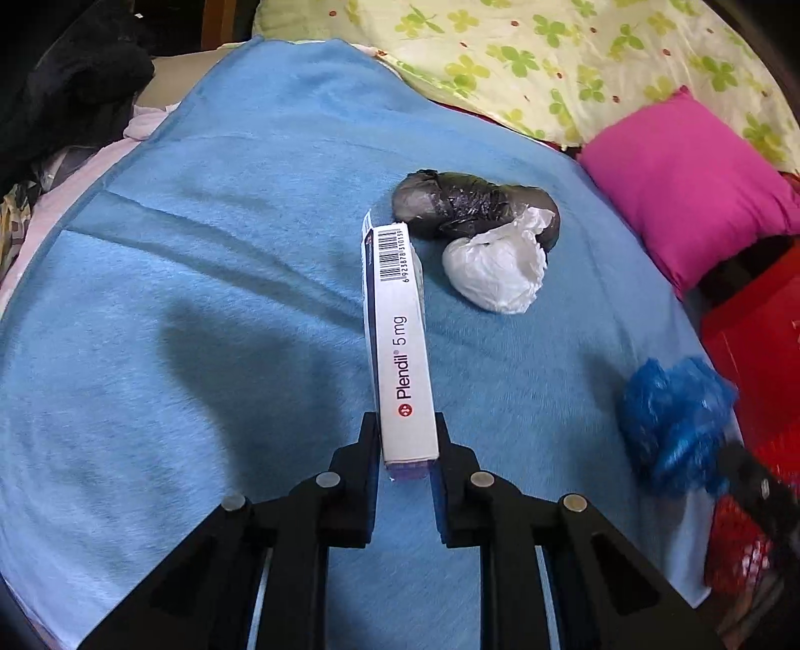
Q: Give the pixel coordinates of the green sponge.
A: I don't see the green sponge anywhere in the frame.
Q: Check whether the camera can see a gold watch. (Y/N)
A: N
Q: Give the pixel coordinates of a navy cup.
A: I don't see the navy cup anywhere in the frame.
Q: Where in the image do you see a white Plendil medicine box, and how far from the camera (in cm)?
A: (400, 340), 10.1 centimeters
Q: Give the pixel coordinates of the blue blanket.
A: (200, 300)
